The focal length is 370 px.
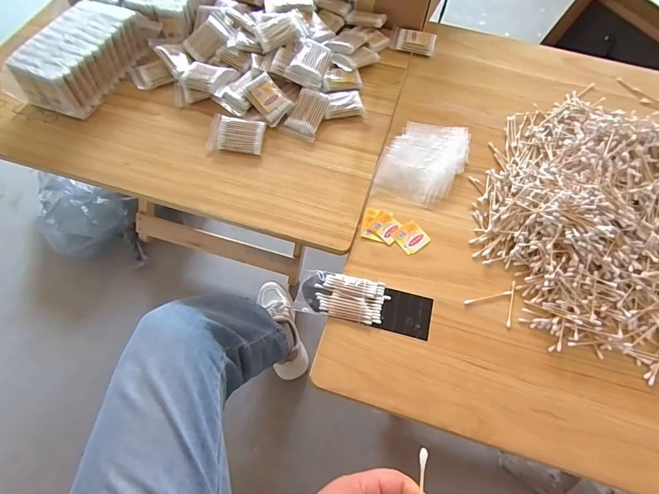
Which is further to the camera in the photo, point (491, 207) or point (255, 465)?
point (255, 465)

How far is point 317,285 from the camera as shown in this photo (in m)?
0.513

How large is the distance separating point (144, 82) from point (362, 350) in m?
0.609

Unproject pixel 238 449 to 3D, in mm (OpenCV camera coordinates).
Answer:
(-213, 472, 855)

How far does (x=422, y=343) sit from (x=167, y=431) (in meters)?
0.327

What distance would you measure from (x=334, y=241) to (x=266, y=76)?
12.59 inches

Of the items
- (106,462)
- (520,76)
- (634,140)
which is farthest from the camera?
(520,76)

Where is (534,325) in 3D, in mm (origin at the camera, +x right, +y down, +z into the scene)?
(280, 107, 500)

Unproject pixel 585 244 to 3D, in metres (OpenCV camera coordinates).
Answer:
(0.349, -0.003, 0.500)

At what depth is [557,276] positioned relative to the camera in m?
0.491

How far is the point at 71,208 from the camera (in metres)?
1.002

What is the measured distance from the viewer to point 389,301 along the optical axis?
51.0 centimetres

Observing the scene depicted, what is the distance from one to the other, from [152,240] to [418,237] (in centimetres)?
86.3

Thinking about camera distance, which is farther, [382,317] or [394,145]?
[394,145]

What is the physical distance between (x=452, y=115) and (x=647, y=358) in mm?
471

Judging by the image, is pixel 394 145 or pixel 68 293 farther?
pixel 68 293

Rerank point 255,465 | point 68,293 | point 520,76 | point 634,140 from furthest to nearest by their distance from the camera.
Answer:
point 68,293, point 255,465, point 520,76, point 634,140

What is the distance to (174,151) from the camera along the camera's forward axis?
0.615 meters

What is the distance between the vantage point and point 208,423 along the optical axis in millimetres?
459

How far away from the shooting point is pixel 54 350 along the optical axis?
0.977m

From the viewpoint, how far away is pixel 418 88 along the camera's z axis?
70.4cm

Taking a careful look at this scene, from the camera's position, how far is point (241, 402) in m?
0.899

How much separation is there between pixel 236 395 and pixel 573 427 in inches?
28.01
